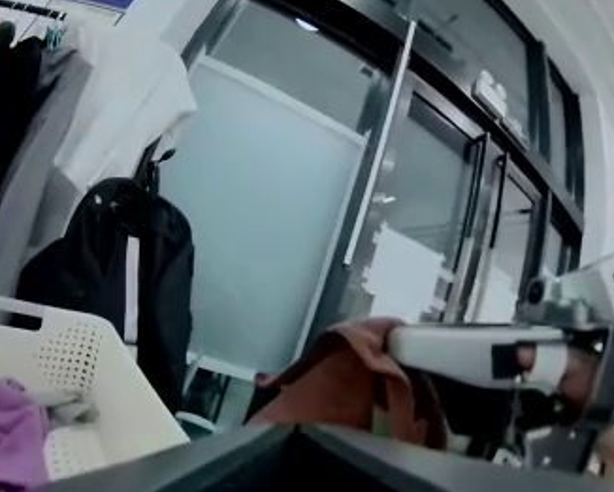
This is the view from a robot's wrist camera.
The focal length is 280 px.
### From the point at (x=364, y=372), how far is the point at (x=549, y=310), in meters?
The distance is about 0.134 m.

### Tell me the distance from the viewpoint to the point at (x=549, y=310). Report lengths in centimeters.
Maybe 15.7 cm.

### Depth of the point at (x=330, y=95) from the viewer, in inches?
The point at (x=330, y=95) sits about 55.9 in away.

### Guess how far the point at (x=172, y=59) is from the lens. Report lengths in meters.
About 0.619 m.

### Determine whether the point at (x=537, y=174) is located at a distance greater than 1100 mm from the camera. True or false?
true

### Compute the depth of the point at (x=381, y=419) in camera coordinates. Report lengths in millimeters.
About 146 mm.

